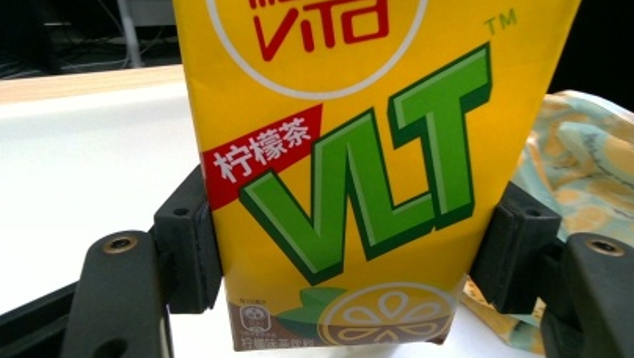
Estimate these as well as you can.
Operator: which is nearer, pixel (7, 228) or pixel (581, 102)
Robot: Of pixel (7, 228) and pixel (581, 102), the lower depth value goes to pixel (7, 228).
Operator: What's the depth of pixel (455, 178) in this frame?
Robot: The camera sees pixel (455, 178) at a depth of 69 millimeters.
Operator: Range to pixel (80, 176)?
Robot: In this image, the depth of pixel (80, 176) is roughly 220 millimeters.
